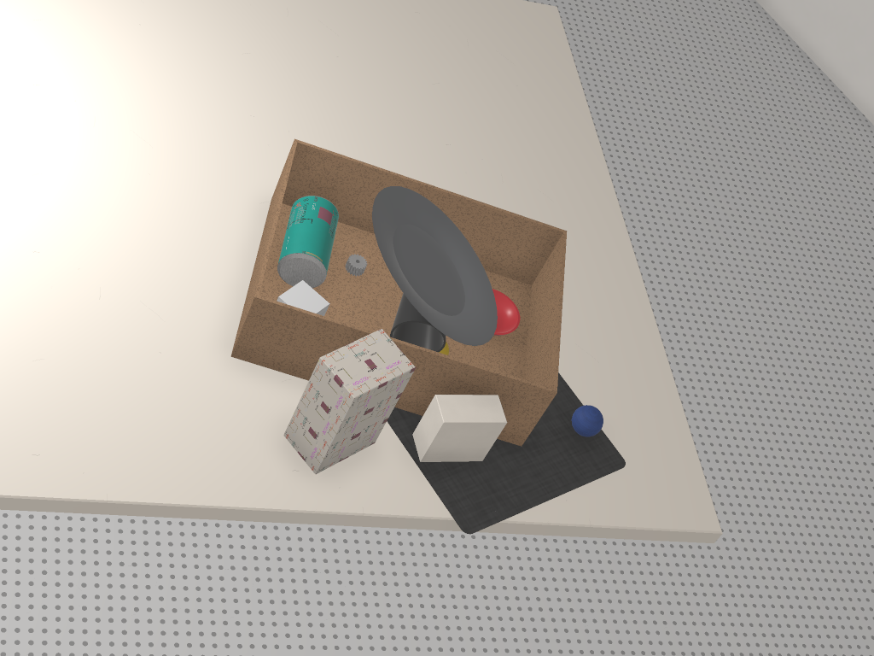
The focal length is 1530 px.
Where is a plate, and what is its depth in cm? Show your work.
Position in the image: (434, 266)
Endpoints: (380, 191), (489, 340)
Size in pixels = sqrt((489 - 380)**2 + (340 - 191)**2) = 185 px
True size ~ 24.2 cm
Distance = focal length * true size / size in pixels = 1530 * 24.2 / 185 = 200.1 cm
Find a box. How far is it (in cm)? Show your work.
Position in the image: (348, 400)
Endpoints: (310, 467), (384, 332)
Size in pixels = sqrt((384 - 310)**2 + (467 - 332)**2) = 154 px
True size ~ 19.3 cm
Distance = focal length * true size / size in pixels = 1530 * 19.3 / 154 = 191.7 cm
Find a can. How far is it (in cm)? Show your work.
Position in the image: (308, 241)
Endpoints: (284, 236), (332, 246)
Size in pixels = sqrt((332 - 284)**2 + (246 - 236)**2) = 49 px
True size ~ 6.5 cm
Distance = focal length * true size / size in pixels = 1530 * 6.5 / 49 = 203.0 cm
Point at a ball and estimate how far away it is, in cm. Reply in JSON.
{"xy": [587, 420], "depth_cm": 204.2}
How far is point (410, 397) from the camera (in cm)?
197.4
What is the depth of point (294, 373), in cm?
196.2
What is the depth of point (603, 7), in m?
4.063
